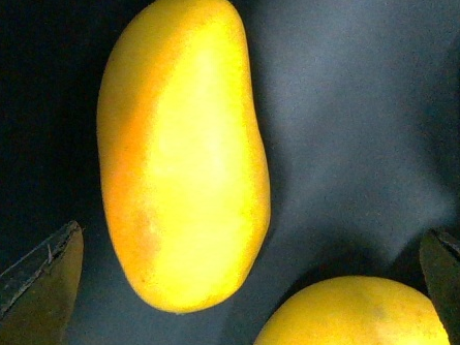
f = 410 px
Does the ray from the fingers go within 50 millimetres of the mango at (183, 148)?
yes
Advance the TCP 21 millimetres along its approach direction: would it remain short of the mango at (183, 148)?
yes
